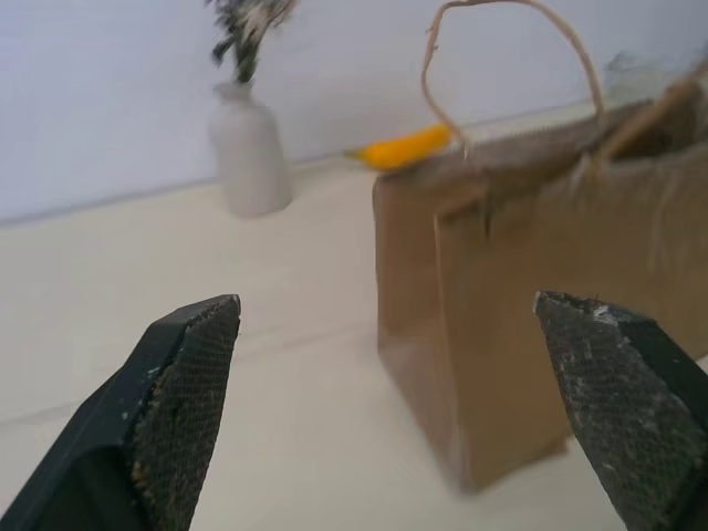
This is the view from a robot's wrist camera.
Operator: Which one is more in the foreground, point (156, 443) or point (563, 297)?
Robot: point (156, 443)
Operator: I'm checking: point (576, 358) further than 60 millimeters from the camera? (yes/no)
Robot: Yes.
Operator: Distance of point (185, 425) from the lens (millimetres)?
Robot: 71
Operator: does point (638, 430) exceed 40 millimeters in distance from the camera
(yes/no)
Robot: Yes.
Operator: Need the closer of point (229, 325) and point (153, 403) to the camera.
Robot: point (153, 403)
